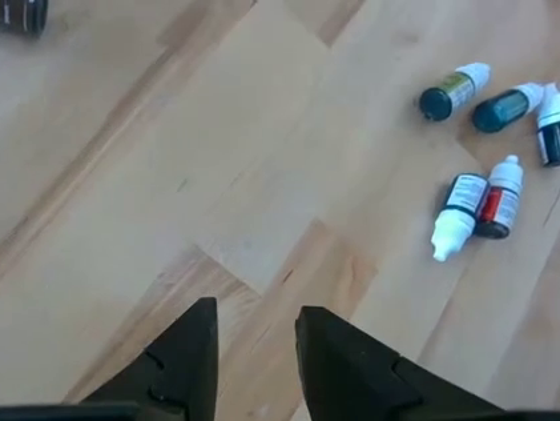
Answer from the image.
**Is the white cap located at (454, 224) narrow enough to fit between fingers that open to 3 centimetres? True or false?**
true

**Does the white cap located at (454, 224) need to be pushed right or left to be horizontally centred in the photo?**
left

